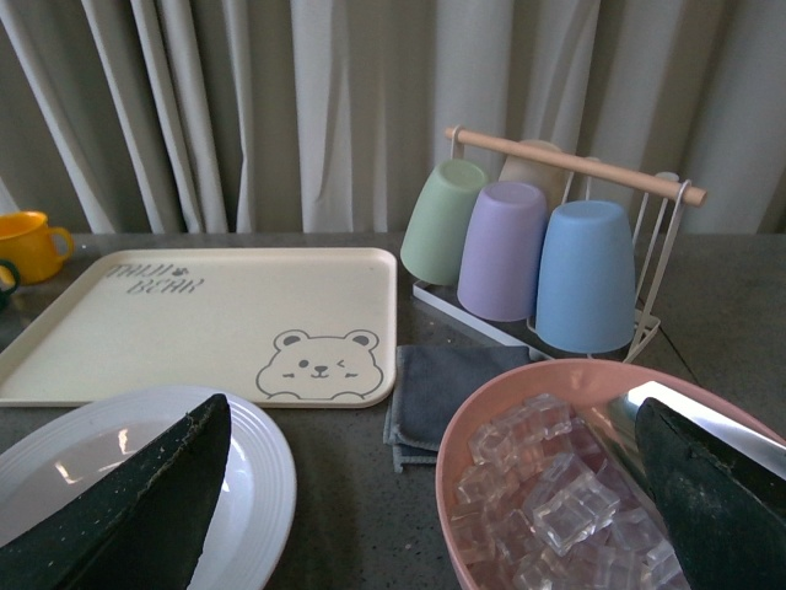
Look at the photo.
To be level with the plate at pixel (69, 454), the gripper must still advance 18 centimeters.
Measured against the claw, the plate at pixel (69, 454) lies left.
